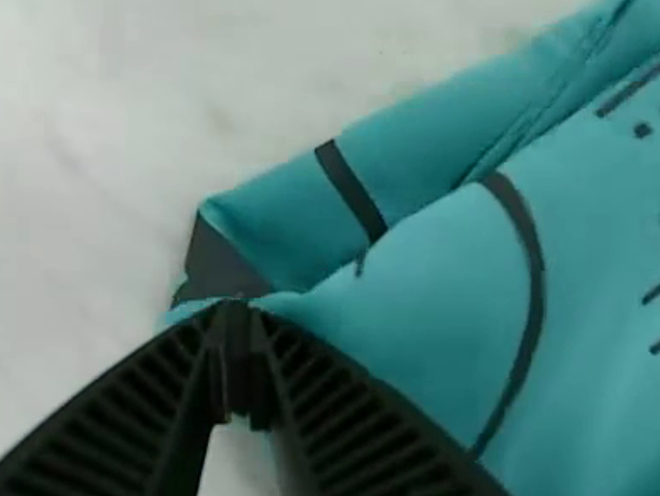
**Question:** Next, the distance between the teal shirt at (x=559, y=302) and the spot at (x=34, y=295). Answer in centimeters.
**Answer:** Around 10.2 centimetres

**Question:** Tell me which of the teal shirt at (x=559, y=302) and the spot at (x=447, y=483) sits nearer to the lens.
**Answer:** The spot at (x=447, y=483)

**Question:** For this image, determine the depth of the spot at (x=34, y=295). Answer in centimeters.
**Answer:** Around 15.6 centimetres

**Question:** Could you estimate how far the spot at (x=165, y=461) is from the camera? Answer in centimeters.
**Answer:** Around 9.4 centimetres

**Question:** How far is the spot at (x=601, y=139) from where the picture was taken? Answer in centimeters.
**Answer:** Around 12.9 centimetres

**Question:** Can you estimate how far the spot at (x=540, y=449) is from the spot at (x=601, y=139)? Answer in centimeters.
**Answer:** Around 5.5 centimetres

